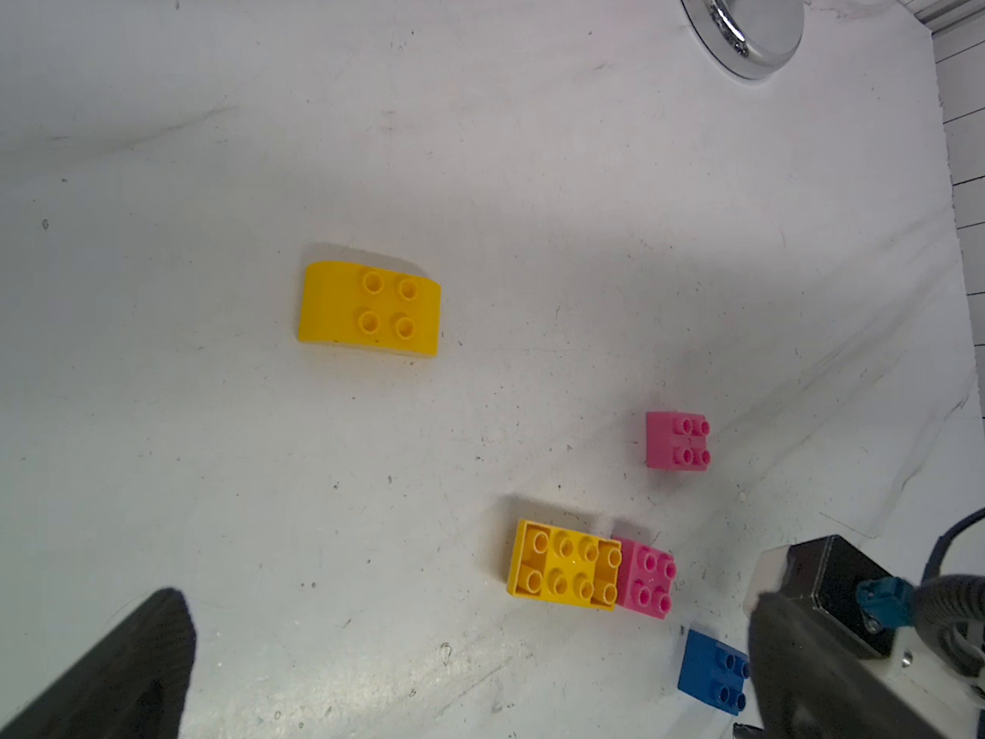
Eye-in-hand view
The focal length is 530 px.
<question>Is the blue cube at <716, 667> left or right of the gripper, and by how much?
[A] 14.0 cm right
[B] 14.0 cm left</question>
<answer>A</answer>
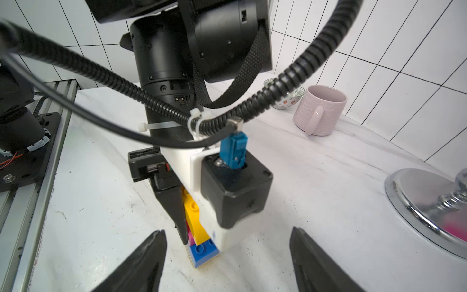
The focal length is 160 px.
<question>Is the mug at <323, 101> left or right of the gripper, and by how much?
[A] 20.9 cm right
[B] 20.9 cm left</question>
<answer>A</answer>
